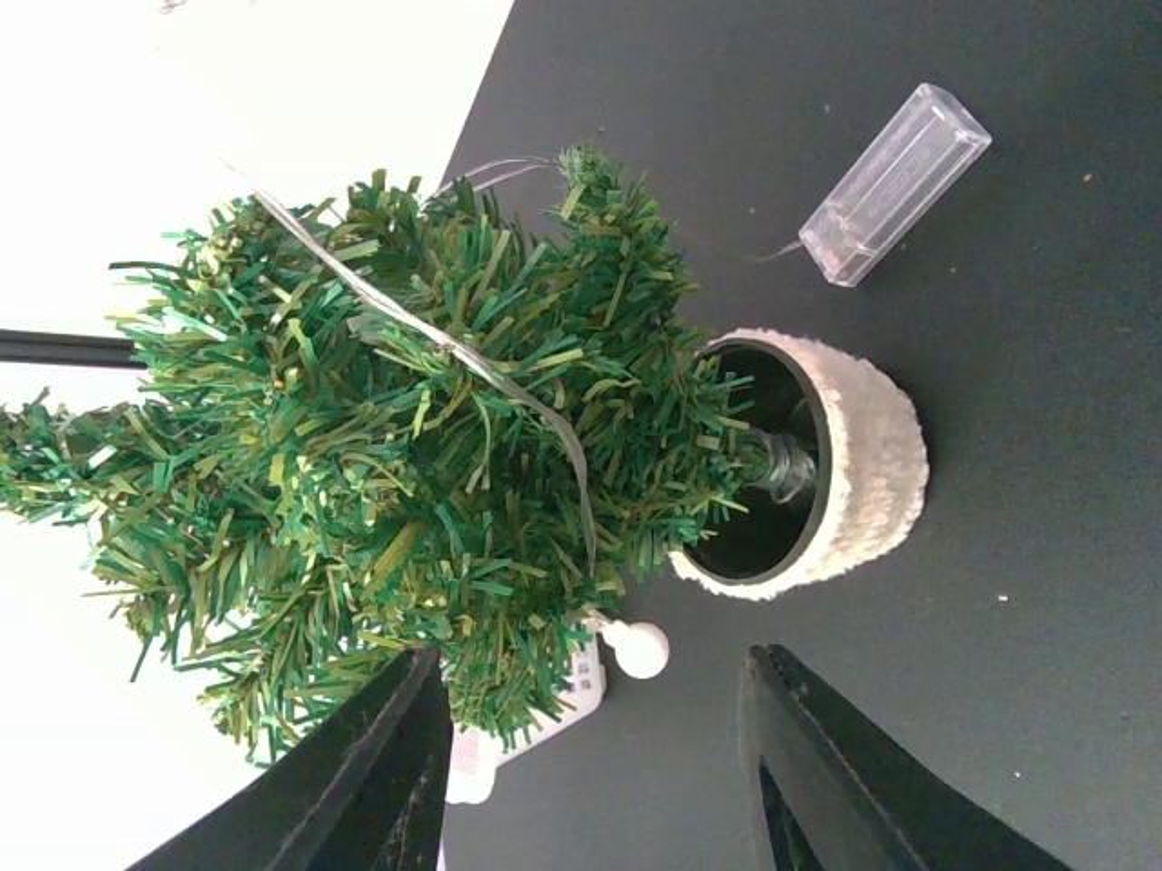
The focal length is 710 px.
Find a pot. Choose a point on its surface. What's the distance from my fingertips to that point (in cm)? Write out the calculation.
Where the fingertips would meet: at (594, 684), depth ≈ 9.6 cm
Pot: at (821, 400), depth ≈ 24.1 cm
Ahead = object depth − fingertip depth = 24.1 − 9.6 = 14.5 cm
Right of the fingertips ≈ 8.1 cm
Down from the fingertips ≈ -4.6 cm
Total distance = √(ahead² + right² + down²) = √(14.5² + 8.1² + (-4.6)²) = 17.2 cm
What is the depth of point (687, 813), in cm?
40.2
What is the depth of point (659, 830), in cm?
42.4
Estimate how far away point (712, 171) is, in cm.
39.5
